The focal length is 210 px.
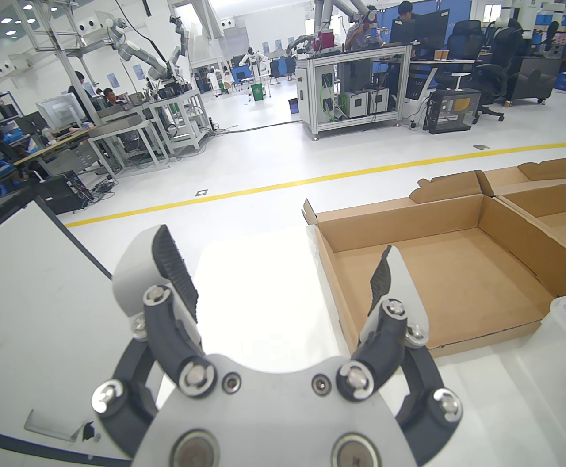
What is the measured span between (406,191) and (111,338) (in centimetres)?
201.2

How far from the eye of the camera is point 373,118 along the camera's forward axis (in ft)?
9.164

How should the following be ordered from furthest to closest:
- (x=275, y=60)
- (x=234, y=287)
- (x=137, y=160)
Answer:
(x=275, y=60) > (x=137, y=160) > (x=234, y=287)

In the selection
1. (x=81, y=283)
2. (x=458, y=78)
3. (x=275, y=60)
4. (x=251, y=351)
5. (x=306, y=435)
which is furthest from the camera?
(x=275, y=60)

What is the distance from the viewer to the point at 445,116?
237.5cm

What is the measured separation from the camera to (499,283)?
0.294m

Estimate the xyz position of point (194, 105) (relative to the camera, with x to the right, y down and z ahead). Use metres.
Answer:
(-1.506, -2.410, 3.809)

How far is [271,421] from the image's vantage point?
0.049 m

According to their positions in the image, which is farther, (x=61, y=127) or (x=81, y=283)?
(x=61, y=127)

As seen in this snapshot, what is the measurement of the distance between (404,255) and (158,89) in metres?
4.111

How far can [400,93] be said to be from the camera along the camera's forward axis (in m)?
2.664

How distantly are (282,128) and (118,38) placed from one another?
251.7 centimetres

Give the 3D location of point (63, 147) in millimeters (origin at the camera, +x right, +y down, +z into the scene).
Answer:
(-3190, -1327, 2934)

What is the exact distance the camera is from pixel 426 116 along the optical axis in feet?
8.175

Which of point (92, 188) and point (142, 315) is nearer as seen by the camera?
point (142, 315)

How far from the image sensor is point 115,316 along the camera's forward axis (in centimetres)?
53.7

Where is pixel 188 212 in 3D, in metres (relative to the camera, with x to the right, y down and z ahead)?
(-0.856, -0.234, 2.051)

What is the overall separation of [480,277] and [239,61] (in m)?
7.606

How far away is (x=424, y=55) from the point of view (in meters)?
2.319

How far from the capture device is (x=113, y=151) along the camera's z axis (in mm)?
3363

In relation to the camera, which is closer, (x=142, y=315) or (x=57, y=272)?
(x=142, y=315)

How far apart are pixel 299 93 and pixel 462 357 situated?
3.548 m

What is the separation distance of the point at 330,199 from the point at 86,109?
159.32 inches
